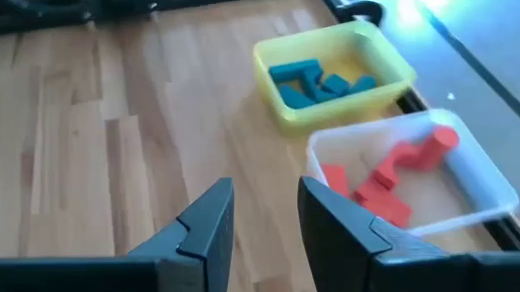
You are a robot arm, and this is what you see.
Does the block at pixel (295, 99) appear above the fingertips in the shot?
yes

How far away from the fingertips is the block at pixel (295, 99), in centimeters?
33.7

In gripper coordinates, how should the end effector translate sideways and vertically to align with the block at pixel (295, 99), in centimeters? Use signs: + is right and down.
[6.5, 5.4]

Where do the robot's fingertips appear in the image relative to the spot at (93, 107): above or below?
below

